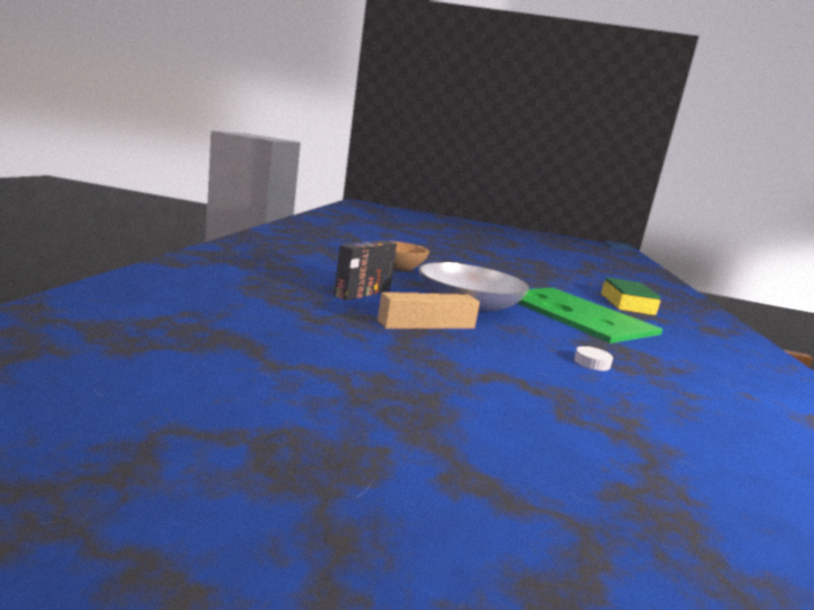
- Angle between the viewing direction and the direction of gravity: 73 deg
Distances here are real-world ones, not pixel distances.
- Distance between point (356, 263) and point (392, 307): 4.3 inches
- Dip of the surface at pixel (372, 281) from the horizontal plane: 90 deg
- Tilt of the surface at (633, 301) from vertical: 1 deg
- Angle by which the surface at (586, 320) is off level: 2 deg
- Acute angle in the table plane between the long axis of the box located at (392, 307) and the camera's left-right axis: 24 deg
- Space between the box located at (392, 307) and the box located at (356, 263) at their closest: 2.9 inches
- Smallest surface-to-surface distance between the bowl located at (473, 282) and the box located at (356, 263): 1.4 inches
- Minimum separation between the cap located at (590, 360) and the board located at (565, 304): 3.1 inches
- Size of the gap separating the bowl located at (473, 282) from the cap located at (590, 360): 4.7 inches
